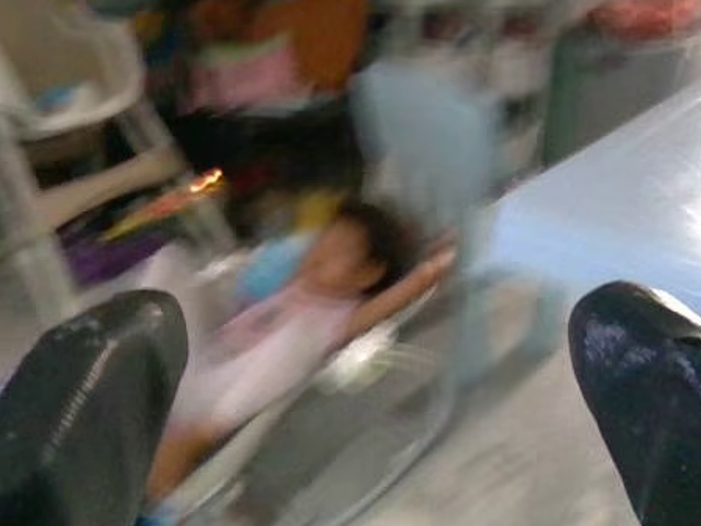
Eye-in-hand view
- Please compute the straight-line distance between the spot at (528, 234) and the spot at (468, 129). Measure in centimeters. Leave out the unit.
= 62.7
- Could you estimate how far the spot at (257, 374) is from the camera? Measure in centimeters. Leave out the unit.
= 92.4
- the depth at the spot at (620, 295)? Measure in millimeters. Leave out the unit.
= 99
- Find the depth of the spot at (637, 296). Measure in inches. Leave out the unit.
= 3.8
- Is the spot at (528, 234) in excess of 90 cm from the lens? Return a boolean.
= false
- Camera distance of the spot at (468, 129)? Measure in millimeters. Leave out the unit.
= 1021
